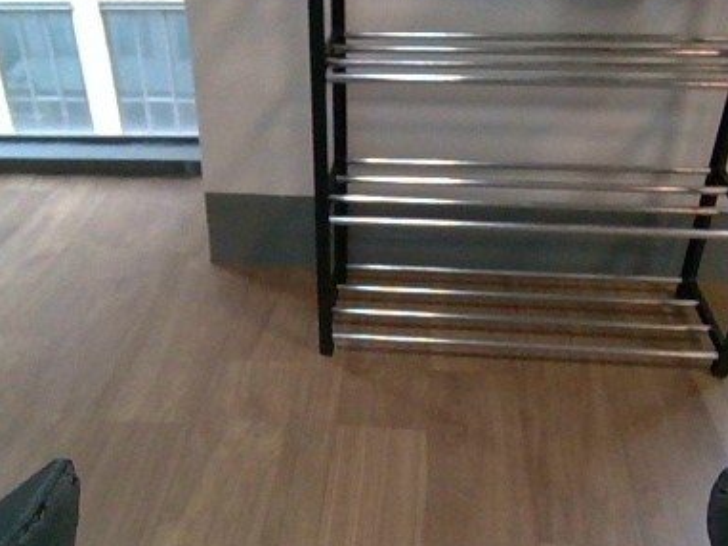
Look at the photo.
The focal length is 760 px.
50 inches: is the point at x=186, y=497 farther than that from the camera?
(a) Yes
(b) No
(b)
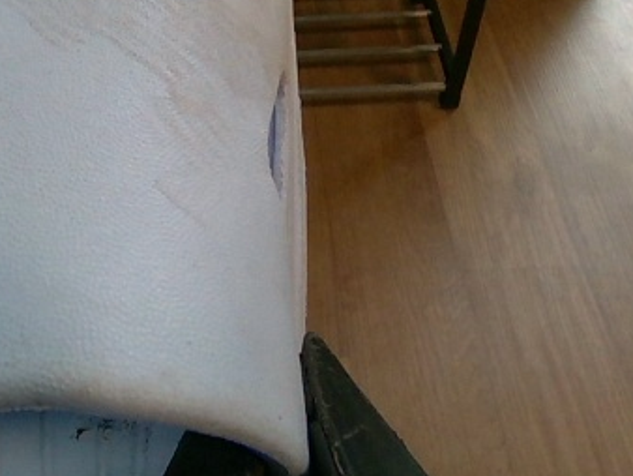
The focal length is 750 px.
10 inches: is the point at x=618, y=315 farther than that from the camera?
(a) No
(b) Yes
(b)
